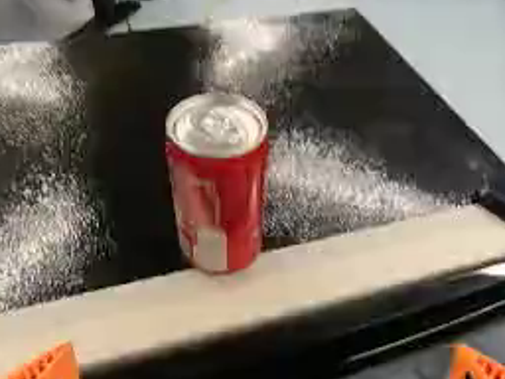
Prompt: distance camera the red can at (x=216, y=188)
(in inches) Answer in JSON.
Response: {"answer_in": 10}

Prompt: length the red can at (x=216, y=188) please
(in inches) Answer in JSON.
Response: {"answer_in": 4}

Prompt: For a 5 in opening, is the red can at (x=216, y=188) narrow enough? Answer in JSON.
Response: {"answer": true}

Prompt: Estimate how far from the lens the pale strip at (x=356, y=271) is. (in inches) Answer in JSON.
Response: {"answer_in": 13}

